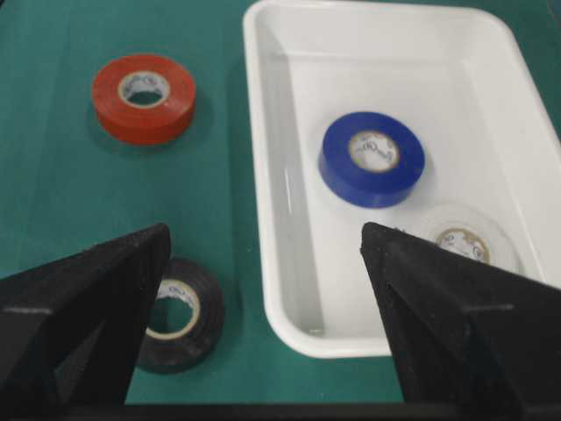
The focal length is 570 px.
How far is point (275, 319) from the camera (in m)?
0.30
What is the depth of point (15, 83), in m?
0.41
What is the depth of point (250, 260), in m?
0.36
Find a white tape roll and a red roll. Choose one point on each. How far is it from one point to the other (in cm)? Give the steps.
White tape roll: pixel (457, 227), depth ~ 37.2 cm
Red roll: pixel (137, 123), depth ~ 38.5 cm
Offset in the image plane ~ 22.4 cm
Depth offset = 38.5 - 37.2 = 1.3 cm
Straight-line distance = sqrt(offset in the image plane**2 + depth offset**2) = sqrt(22.4**2 + 1.3**2) = 22.4 cm
